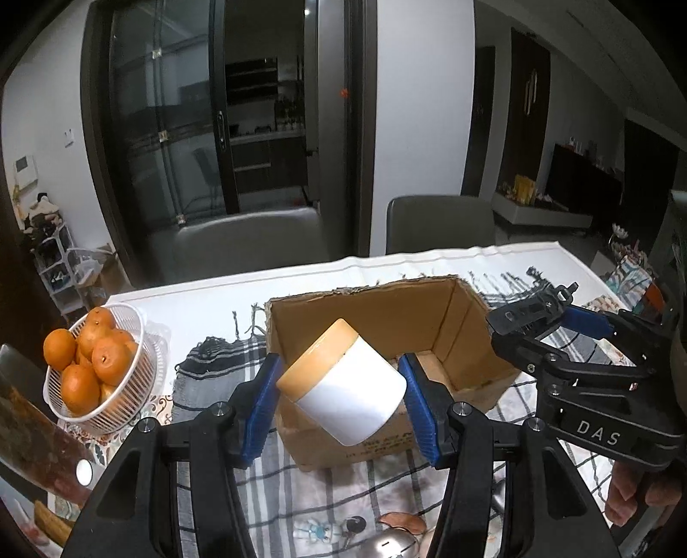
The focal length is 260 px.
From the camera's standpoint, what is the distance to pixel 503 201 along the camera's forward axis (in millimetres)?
2211

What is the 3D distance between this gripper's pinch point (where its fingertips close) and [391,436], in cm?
12.9

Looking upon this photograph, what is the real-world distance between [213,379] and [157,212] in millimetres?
1353

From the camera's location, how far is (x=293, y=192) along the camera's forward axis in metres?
3.017

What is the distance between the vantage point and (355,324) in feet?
1.018

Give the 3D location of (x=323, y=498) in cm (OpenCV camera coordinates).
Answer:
(-1.9, 23.1, 23.0)

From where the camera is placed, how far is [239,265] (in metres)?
0.564

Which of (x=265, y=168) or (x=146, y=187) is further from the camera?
(x=265, y=168)

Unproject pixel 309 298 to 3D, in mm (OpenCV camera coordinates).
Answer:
(-32, 6, 275)

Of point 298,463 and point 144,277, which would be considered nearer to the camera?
point 298,463

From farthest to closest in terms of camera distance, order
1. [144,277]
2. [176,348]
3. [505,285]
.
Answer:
[144,277], [505,285], [176,348]

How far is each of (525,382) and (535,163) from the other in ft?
10.085

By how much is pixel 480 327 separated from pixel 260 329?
1.107 ft

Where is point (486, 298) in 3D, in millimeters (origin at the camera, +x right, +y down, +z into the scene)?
(305, 12, 494)

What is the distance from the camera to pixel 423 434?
0.253ft

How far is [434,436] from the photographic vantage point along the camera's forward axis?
6.8cm

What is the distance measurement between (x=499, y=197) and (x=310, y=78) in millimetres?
2173

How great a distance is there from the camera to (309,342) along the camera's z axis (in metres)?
0.315

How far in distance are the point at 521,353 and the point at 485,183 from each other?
3055mm

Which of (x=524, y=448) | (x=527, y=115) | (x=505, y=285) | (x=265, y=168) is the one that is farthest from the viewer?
(x=265, y=168)

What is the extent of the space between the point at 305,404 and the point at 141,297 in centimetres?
61.5

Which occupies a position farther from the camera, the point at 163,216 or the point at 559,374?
the point at 163,216

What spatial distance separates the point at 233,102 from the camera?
2.377 m

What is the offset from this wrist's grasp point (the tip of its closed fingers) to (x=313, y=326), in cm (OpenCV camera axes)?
(-3.1, 0.5, 17.0)

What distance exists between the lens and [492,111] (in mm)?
1961

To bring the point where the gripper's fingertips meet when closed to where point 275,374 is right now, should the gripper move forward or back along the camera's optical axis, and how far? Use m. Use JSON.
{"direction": "back", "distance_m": 0.029}

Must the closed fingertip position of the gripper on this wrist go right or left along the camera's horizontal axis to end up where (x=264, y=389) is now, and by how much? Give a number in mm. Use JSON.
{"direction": "left", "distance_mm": 27}
